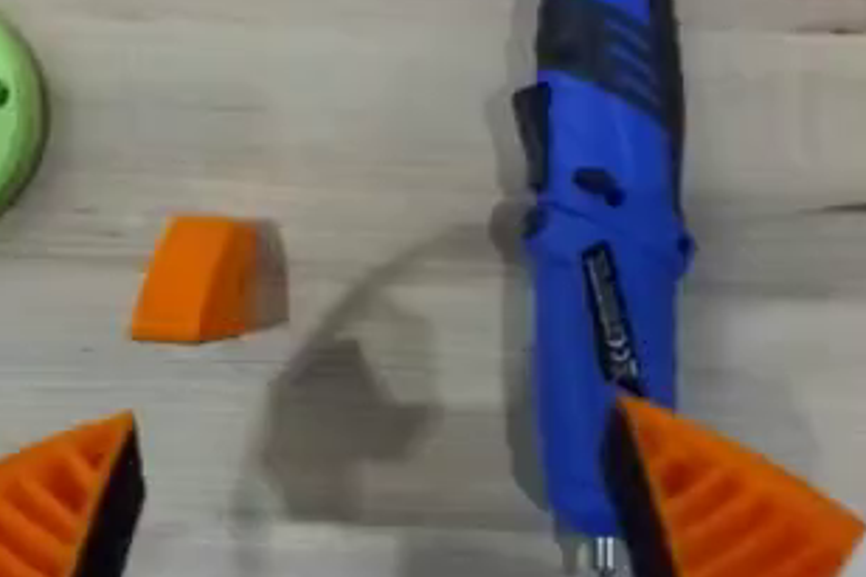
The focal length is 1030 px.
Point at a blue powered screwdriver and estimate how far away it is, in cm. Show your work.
Position in the image: (600, 105)
Edge pixels: (528, 256), (694, 245)
Apparent span = √((694 − 528)² + (256 − 245)²) = 166 px
Physical span ≈ 5.4 cm
Depth = focal length × physical span / apparent span = 1030 × 5.4 / 166 = 33.5 cm
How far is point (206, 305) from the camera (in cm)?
30.0
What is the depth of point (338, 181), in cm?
37.0
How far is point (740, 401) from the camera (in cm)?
36.5
